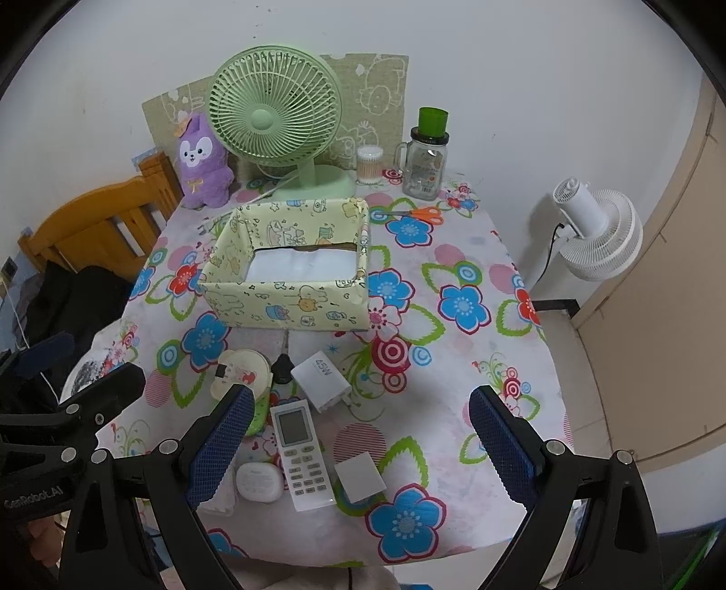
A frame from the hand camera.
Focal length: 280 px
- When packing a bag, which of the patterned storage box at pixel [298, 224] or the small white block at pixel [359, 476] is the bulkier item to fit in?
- the patterned storage box
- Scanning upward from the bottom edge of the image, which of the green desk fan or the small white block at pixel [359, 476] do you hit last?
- the green desk fan
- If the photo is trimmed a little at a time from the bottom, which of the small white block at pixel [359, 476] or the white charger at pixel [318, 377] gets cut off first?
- the small white block
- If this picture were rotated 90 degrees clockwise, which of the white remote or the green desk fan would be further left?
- the white remote
